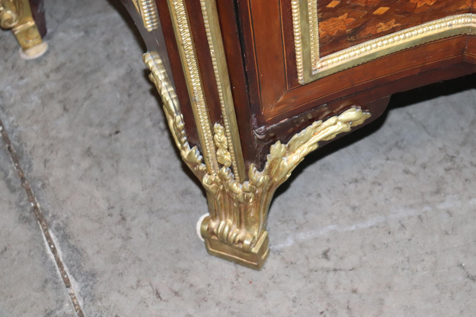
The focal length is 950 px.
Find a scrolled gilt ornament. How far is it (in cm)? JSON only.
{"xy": [262, 184], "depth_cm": 104.6}
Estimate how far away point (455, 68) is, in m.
1.050
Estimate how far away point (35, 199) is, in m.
1.245
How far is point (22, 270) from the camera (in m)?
1.170
